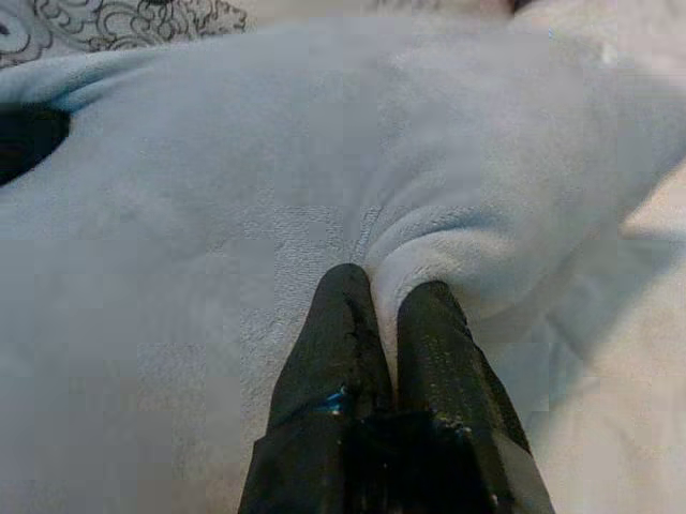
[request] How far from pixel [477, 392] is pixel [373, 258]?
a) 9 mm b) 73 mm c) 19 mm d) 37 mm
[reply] d) 37 mm
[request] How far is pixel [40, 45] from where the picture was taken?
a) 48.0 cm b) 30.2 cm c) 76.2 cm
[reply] b) 30.2 cm
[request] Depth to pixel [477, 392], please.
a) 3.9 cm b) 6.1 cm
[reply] b) 6.1 cm
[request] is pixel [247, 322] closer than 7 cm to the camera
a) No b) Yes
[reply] a) No
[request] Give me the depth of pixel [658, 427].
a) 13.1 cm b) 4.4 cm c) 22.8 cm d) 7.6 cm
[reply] c) 22.8 cm
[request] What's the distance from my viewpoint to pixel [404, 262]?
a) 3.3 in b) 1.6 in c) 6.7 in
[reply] a) 3.3 in
